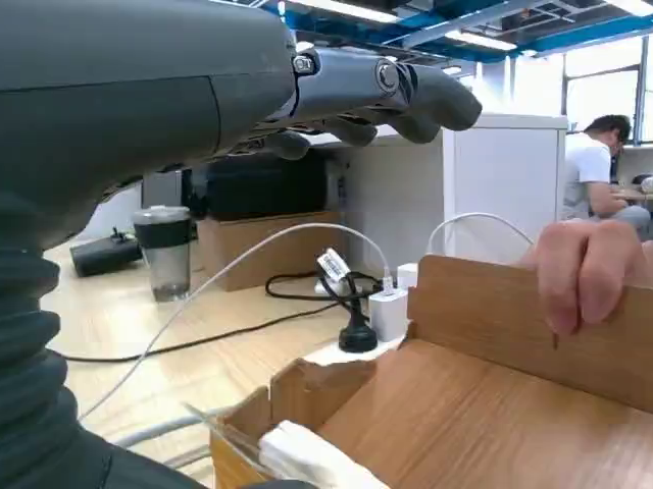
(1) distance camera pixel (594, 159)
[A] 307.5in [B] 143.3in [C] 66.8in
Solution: C
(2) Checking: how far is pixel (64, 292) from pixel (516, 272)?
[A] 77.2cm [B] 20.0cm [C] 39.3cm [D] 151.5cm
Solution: A
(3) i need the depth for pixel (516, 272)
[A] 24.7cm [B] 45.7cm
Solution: A
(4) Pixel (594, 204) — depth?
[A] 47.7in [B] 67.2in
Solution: B
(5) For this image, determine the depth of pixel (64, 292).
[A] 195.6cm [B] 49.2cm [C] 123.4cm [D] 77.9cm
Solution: D
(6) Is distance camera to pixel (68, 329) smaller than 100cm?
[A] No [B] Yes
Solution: B
